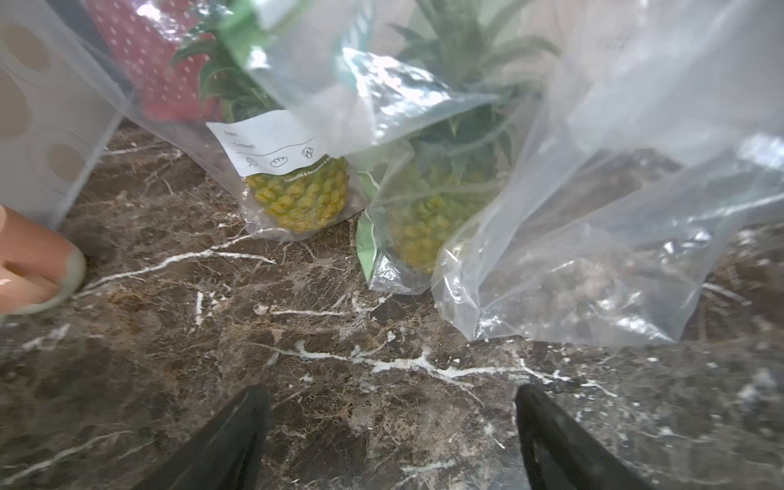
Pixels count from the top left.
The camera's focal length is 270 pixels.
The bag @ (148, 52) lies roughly twenty-three centimetres from the fingertips.
